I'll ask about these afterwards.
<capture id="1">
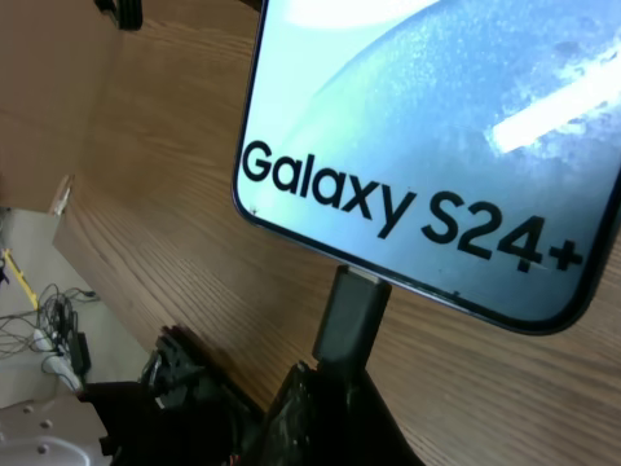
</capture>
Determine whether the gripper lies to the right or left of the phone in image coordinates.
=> left
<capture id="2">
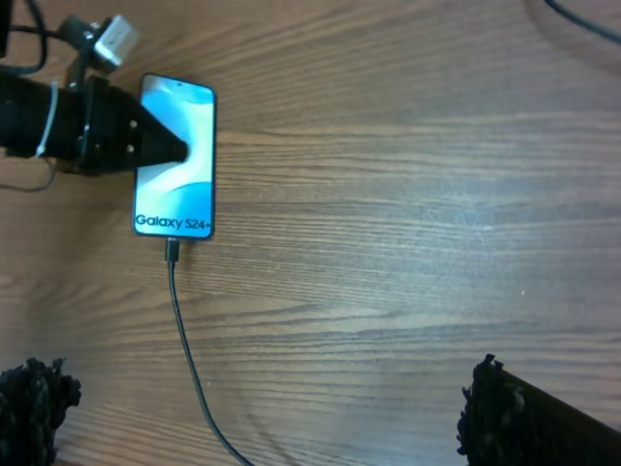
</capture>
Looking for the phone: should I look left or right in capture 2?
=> left
